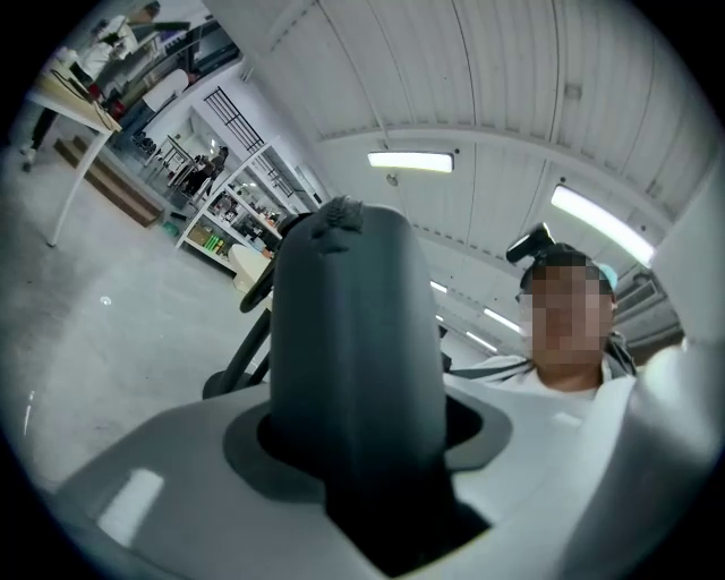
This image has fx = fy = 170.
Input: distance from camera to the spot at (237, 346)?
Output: I'd say 111.8 cm.
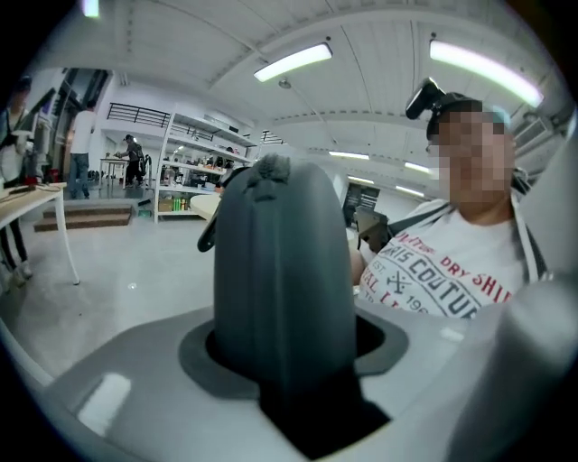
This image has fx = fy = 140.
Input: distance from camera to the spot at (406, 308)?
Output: I'd say 16.7 cm.
